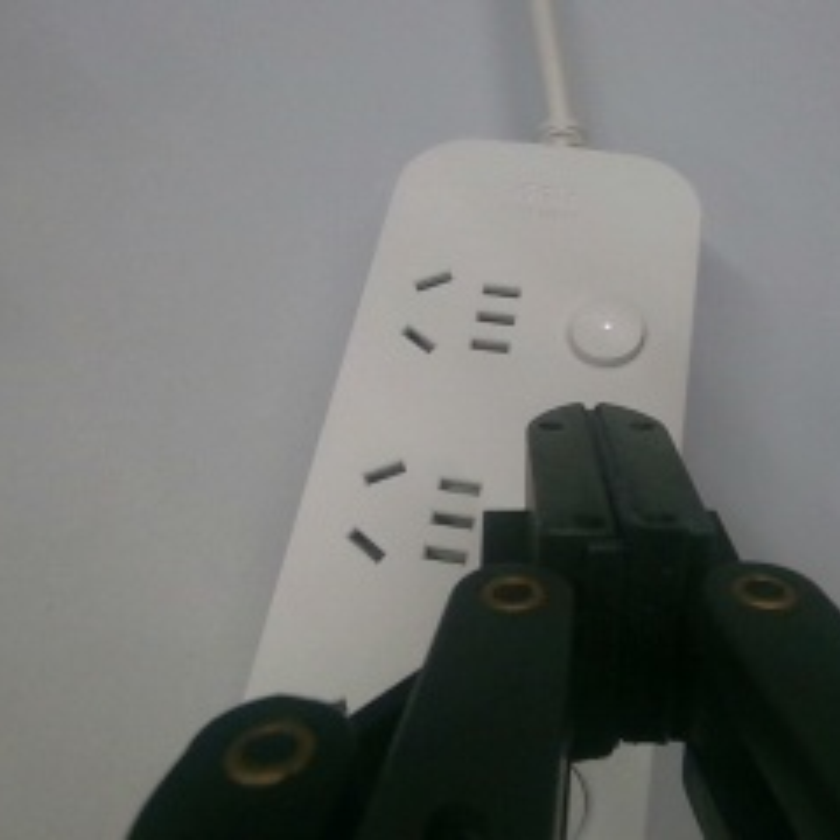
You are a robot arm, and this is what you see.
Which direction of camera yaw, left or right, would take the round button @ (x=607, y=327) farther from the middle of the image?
Left
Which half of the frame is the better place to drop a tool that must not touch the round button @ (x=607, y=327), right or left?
Left
